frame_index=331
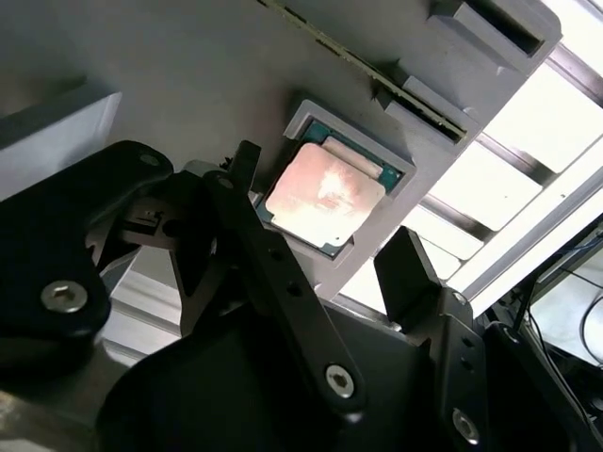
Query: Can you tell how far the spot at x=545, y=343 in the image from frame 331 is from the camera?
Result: Around 127.3 cm.
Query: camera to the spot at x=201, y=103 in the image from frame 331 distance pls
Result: Around 15.9 cm.
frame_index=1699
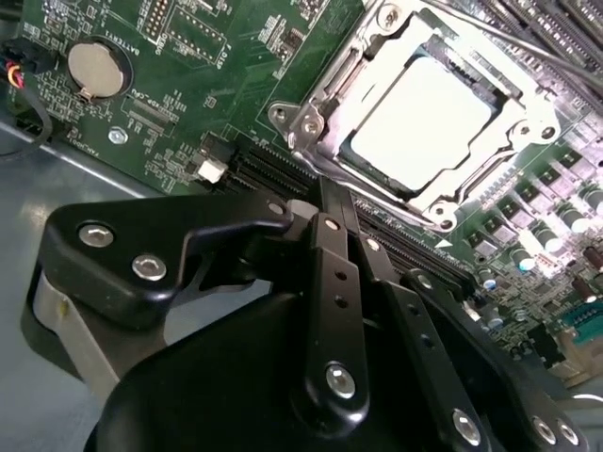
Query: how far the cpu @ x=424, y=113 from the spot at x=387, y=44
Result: Around 2.9 cm.
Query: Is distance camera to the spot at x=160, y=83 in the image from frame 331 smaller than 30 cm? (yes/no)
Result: Yes.
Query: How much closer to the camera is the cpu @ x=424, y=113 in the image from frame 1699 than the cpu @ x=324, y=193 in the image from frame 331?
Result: 2.4 cm.
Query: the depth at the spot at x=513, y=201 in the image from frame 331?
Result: Around 18.8 cm.
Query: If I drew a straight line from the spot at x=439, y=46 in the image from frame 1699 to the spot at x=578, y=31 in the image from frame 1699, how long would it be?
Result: Around 4.7 cm.
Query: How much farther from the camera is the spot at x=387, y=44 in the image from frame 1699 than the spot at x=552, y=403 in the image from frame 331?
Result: 4.4 cm.
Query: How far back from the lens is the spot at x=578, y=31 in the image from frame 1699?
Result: Around 12.8 cm.
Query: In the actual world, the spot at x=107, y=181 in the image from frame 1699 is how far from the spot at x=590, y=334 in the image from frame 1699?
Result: Around 26.1 cm.
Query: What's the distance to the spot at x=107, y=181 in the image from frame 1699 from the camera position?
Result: Around 16.3 cm.
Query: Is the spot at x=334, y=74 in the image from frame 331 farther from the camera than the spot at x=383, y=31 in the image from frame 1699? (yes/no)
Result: Yes.
